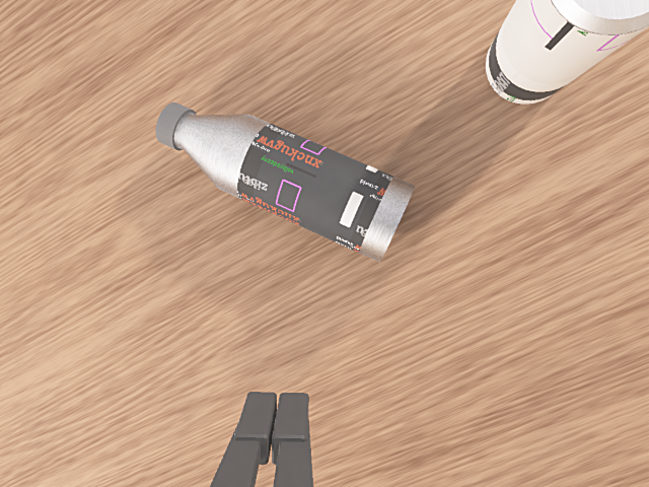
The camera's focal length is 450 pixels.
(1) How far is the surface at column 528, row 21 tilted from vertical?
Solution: 0°
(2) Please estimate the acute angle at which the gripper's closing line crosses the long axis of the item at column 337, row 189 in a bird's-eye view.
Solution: 22°
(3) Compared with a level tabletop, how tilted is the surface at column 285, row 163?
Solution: 16°
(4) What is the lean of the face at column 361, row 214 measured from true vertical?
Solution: 86°
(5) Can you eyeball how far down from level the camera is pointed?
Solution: 79°
